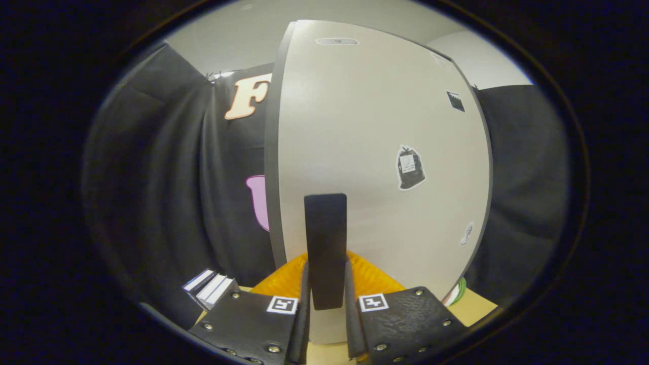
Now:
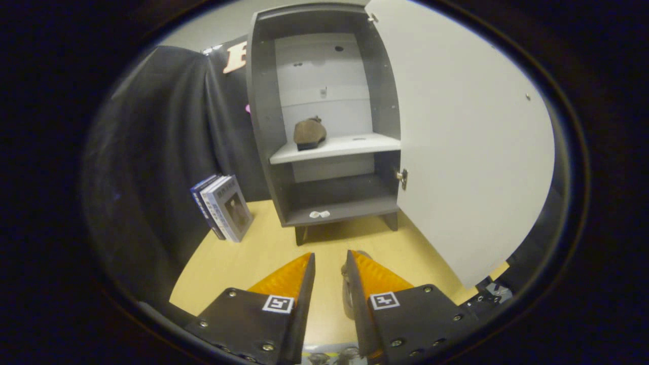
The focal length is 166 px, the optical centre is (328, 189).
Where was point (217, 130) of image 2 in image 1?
[209, 199]
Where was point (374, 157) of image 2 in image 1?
hidden
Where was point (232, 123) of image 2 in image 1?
[228, 196]
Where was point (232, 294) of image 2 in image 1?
on the gripper
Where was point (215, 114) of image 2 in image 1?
[208, 177]
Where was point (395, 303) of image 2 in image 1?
on the gripper
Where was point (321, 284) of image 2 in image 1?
out of view
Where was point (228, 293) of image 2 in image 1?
on the gripper
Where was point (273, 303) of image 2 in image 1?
on the gripper
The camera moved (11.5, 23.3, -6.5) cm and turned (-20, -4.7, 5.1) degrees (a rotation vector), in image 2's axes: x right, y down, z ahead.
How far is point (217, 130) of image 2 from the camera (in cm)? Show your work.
In image 1: (209, 199)
Lens distortion: too large to triangulate
Depth ≈ 66.8 cm
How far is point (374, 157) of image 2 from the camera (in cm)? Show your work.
In image 1: hidden, so can't triangulate
Depth ≈ 67.5 cm
